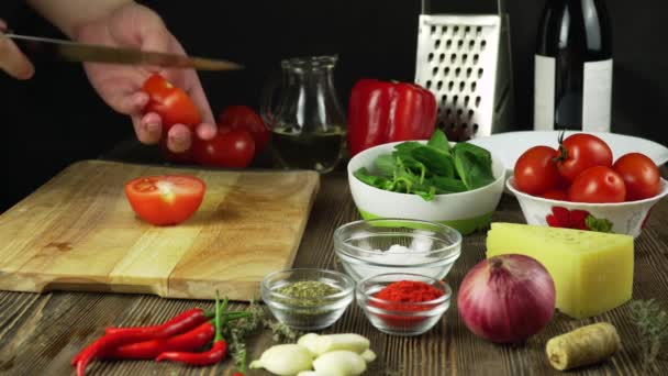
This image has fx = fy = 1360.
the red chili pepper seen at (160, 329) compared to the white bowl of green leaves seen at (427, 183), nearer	red chili pepper
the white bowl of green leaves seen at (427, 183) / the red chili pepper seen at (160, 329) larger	white bowl of green leaves
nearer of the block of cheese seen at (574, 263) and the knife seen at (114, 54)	block of cheese
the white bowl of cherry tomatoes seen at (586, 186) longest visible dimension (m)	0.133
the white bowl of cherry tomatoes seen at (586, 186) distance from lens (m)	1.122
